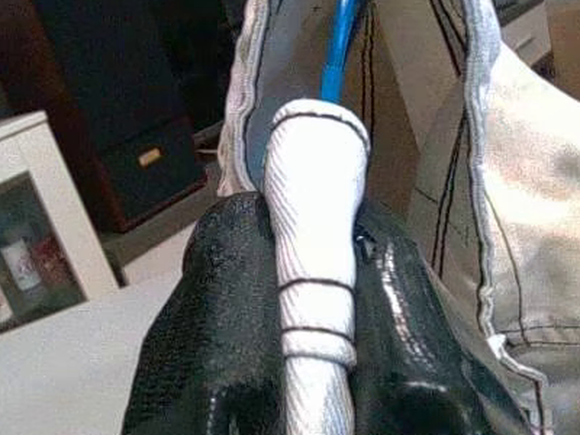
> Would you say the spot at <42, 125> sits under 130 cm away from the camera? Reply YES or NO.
YES
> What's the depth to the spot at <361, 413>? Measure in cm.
About 6.4 cm
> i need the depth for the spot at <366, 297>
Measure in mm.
About 69 mm
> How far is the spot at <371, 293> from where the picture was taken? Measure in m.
About 0.069 m
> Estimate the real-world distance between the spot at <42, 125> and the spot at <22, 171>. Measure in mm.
About 85 mm
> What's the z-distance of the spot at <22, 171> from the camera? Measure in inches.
About 37.1 in
